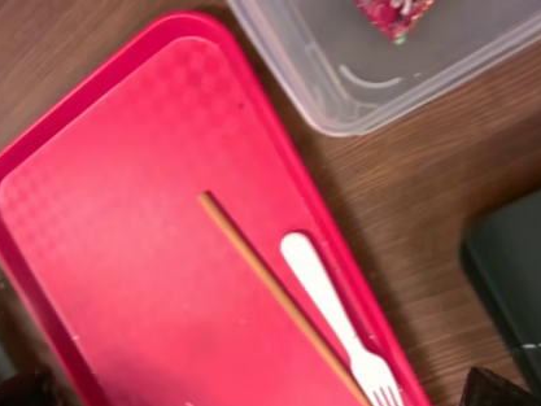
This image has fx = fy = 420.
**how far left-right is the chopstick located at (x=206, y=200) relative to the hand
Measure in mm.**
42 left

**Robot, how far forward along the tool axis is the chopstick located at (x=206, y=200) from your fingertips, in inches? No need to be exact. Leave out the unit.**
9

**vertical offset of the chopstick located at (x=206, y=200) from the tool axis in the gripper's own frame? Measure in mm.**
43 down

